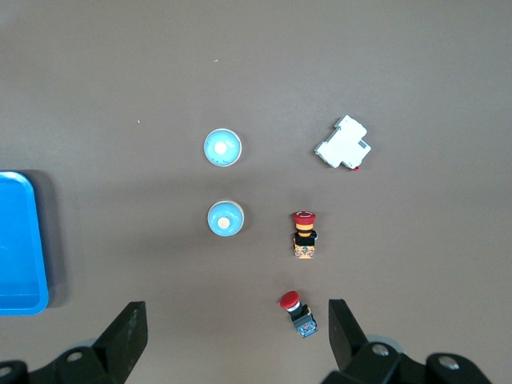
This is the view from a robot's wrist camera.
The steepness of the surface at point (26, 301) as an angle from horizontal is 60 deg.
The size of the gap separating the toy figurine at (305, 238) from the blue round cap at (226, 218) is 0.084 metres.
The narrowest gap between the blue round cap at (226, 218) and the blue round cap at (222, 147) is 0.061 metres.
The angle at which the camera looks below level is 81 deg.
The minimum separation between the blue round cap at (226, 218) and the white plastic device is 0.153 metres.
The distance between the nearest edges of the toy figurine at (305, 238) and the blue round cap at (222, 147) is 0.133 metres.
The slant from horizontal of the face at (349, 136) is 0 deg.
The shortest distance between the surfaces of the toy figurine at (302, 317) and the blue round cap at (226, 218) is 0.150 metres.
